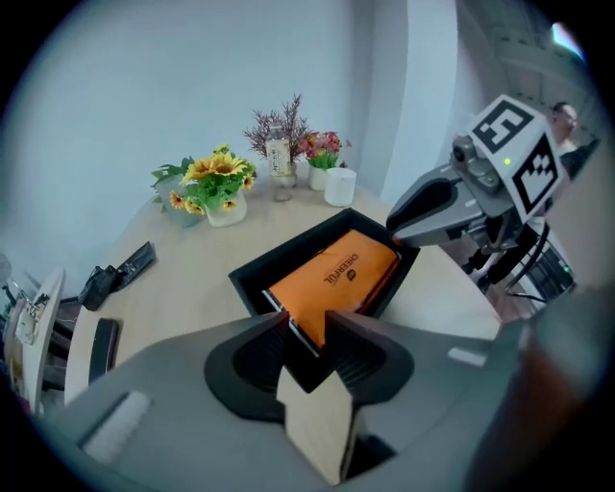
[request] How far off is the spot at x=235, y=346 from whoever took this picture, in centimeters? Format: JSON
[reply] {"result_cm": 5.1}
[request] Has the spot at x=392, y=165 got more than 39 centimeters of space between it and the camera? Format: JSON
[reply] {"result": true}
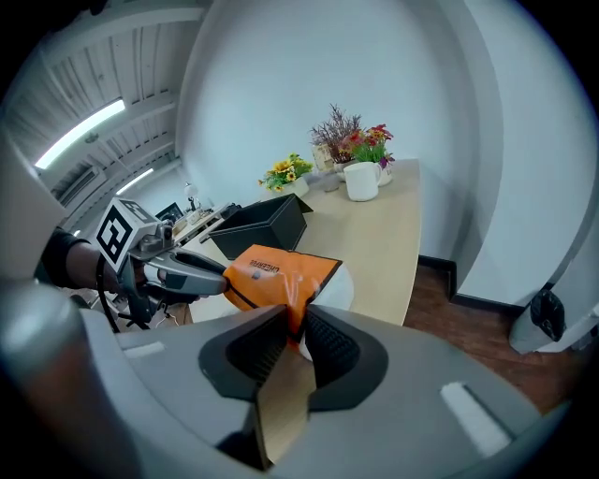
[request] How far off is the spot at x=368, y=156 from whoever took this picture, in centimeters? Format: JSON
[reply] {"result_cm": 38.2}
[request] Has the spot at x=211, y=274 got more than 10 centimeters of space between it and the camera? Format: JSON
[reply] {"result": true}
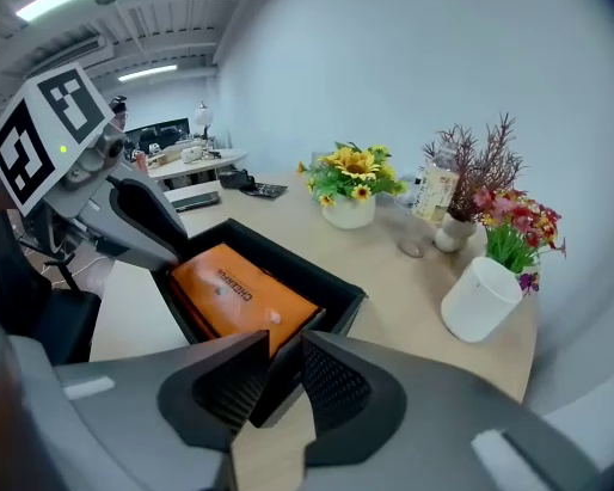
[request] How far off is the spot at x=357, y=259 from whoever took this picture, in centimeters? Format: JSON
[reply] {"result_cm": 33.0}
[request] Has the spot at x=422, y=259 got more than 50 centimeters of space between it and the camera? Format: JSON
[reply] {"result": false}
